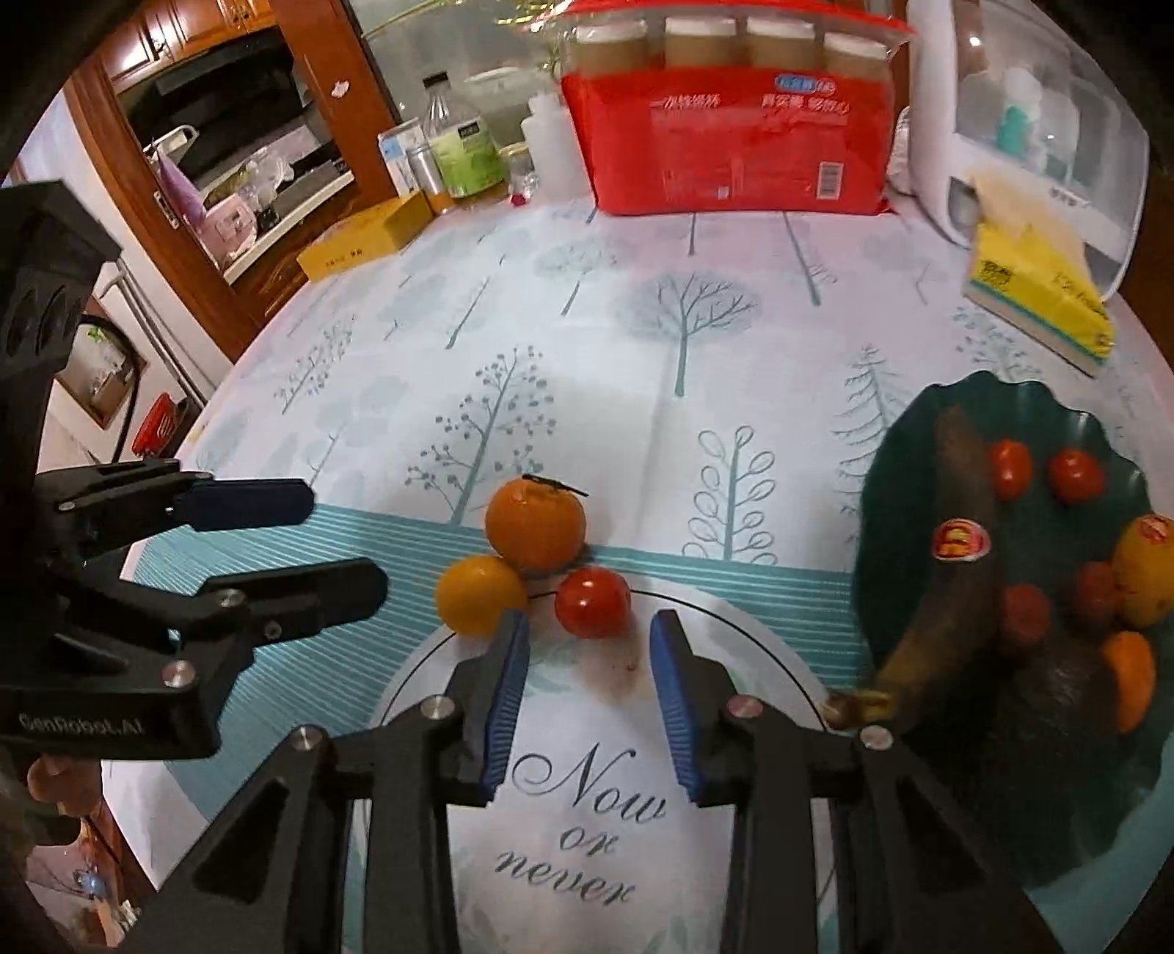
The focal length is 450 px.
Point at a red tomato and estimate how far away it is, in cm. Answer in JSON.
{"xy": [593, 602], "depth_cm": 15.3}
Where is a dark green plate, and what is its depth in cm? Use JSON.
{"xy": [903, 441], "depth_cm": 15.1}
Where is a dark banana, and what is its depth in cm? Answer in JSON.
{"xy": [954, 558], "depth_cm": 11.5}
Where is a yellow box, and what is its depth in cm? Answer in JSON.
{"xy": [367, 239], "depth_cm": 42.4}
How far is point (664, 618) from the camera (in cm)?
11.4
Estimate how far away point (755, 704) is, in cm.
7.7
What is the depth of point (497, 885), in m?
0.121
